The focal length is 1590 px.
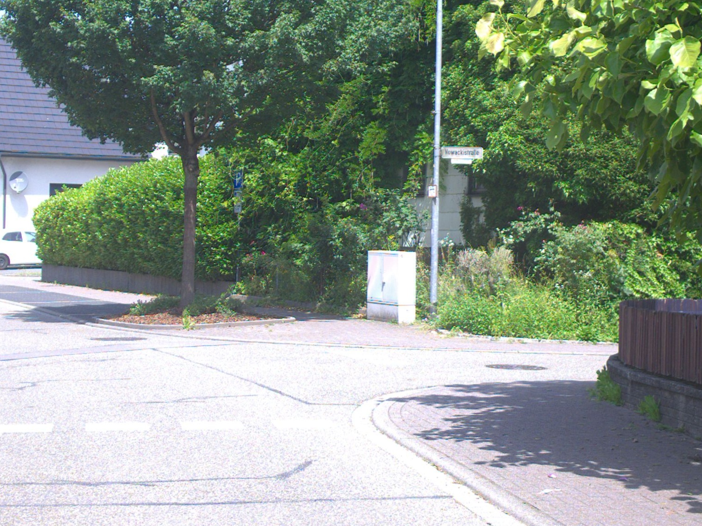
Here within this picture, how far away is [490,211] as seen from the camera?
29510 millimetres

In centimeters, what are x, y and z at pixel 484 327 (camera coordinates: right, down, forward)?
(202, 98, 2412)

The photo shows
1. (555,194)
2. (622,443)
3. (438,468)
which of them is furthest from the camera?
(555,194)

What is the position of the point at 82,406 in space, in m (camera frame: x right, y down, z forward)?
(-2.37, 1.26, 14.01)

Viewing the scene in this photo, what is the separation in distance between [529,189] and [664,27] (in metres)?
17.5

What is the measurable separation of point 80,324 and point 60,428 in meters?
13.2

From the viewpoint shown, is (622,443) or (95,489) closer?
(95,489)

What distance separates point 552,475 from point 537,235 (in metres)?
15.7

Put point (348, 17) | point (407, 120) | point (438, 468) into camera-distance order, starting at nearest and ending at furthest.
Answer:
point (438, 468)
point (348, 17)
point (407, 120)

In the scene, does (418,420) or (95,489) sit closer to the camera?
(95,489)

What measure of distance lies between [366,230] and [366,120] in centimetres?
328

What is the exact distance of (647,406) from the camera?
13201 mm

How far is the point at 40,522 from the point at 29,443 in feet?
11.0

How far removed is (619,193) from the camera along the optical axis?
25.0m

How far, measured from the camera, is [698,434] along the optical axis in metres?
11.8

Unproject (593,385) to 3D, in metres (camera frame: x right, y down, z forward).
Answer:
(2.47, 1.24, 16.29)

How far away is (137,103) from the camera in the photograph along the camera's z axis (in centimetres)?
2571

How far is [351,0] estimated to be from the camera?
2364 centimetres

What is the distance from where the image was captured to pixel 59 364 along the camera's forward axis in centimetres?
1816

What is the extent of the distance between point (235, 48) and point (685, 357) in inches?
518

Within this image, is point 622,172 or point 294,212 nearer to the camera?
point 622,172

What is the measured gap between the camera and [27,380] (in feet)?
53.5

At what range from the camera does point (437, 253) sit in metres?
31.2
